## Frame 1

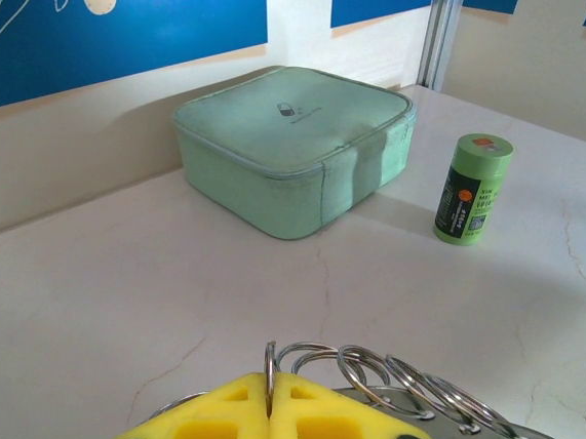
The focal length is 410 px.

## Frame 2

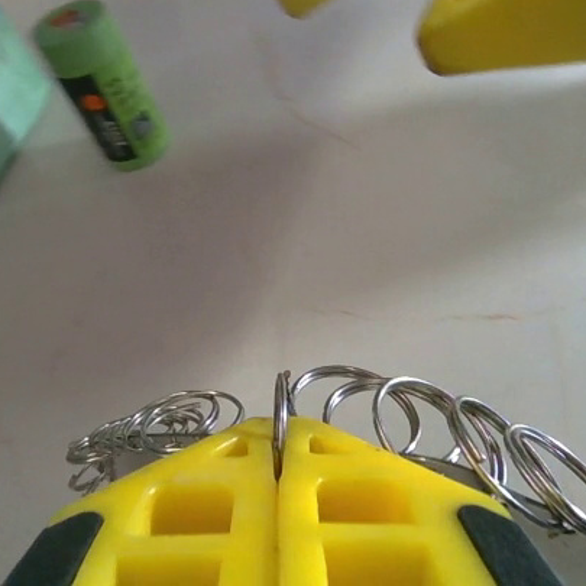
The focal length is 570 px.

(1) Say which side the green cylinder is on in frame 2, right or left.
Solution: Left.
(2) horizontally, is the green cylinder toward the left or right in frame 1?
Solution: Right.
